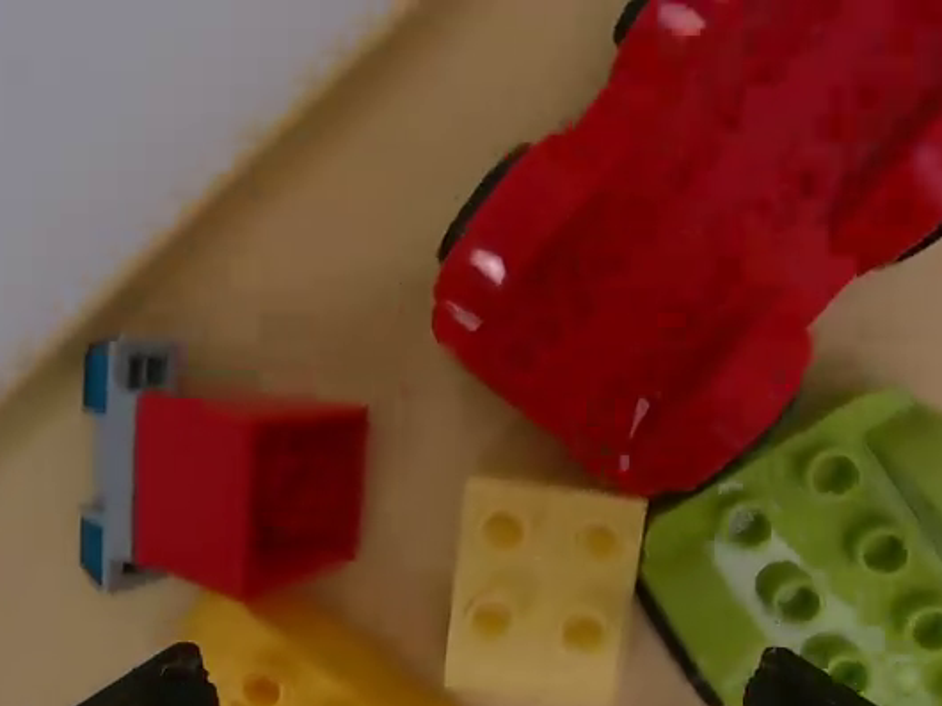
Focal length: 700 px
Which way should I push the pale yellow two-by-two brick at (544, 591) to get it farther from the grey axle: right or left, from the camera's view? Format: JSON
=> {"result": "right"}
Which direction word would guide someone correctly about where the pale yellow two-by-two brick at (544, 591) is relative to the grey axle, right or left? Format: JSON
=> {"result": "right"}
